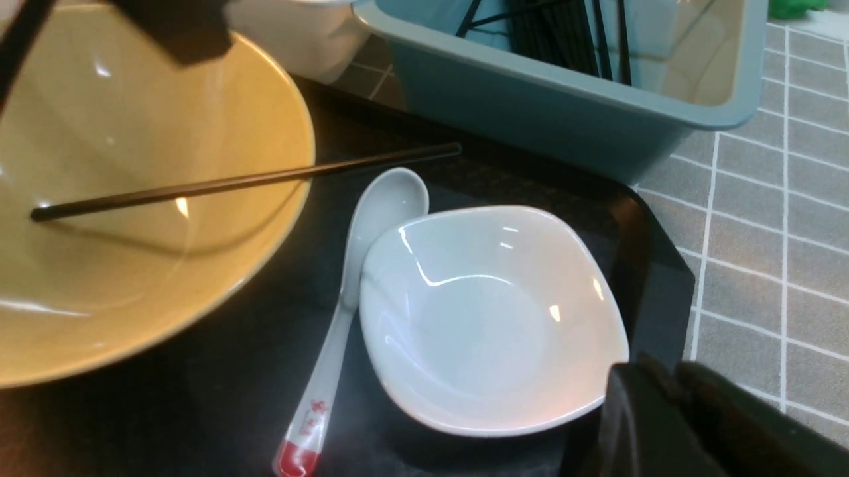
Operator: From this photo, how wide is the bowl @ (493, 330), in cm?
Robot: 12.5 cm
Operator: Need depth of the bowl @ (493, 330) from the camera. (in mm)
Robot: 319 mm
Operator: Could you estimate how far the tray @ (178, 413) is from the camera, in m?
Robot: 0.290 m
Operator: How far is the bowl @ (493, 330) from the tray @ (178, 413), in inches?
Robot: 6.3 in
